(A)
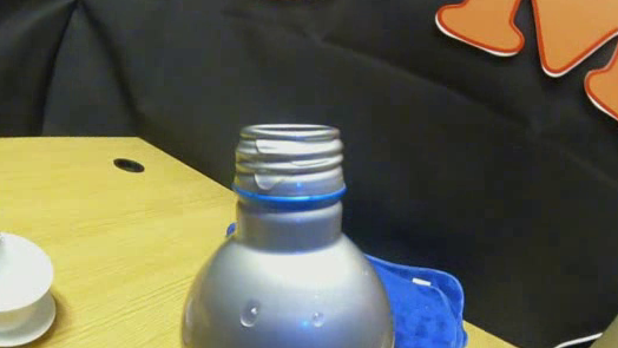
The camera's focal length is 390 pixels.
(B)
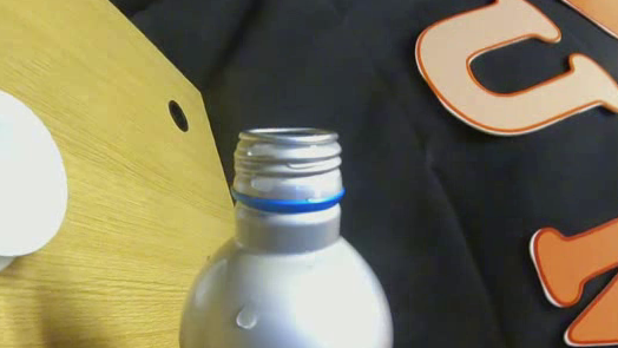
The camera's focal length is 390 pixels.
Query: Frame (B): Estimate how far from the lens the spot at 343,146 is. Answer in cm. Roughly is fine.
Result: about 60 cm
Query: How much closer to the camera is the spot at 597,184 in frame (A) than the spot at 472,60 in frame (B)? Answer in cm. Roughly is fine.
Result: 15 cm
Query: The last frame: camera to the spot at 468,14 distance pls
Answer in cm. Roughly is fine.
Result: about 59 cm
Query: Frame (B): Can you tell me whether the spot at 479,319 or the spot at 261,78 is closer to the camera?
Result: the spot at 479,319
